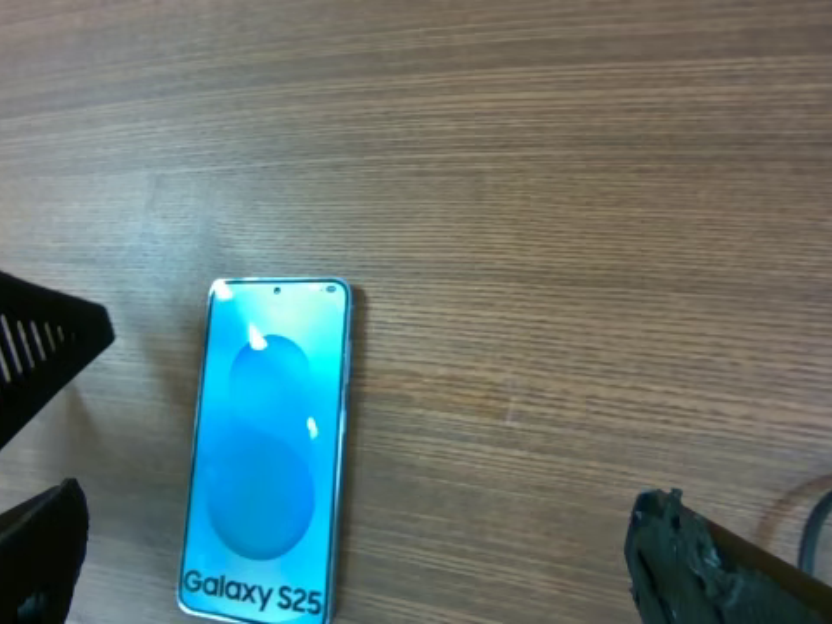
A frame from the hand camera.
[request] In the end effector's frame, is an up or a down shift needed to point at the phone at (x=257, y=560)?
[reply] down
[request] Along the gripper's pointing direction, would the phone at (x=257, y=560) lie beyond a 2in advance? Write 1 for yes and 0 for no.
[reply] 1
